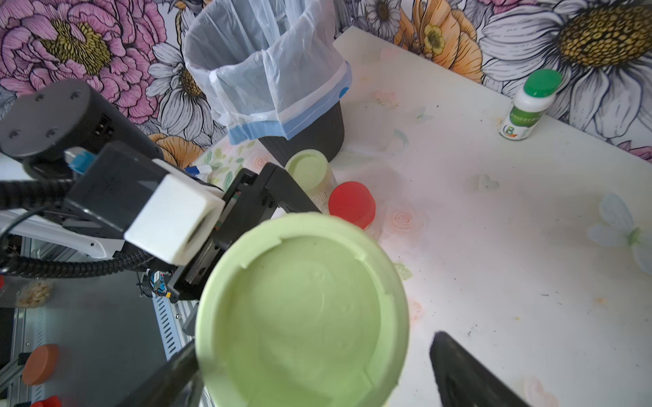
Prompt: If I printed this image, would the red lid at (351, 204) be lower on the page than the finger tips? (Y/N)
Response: N

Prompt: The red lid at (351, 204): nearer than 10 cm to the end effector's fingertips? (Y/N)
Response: N

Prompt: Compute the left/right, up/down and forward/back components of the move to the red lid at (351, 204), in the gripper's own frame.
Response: 4.4 cm right, 5.2 cm down, 24.3 cm forward

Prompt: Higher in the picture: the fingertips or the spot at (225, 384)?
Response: the fingertips

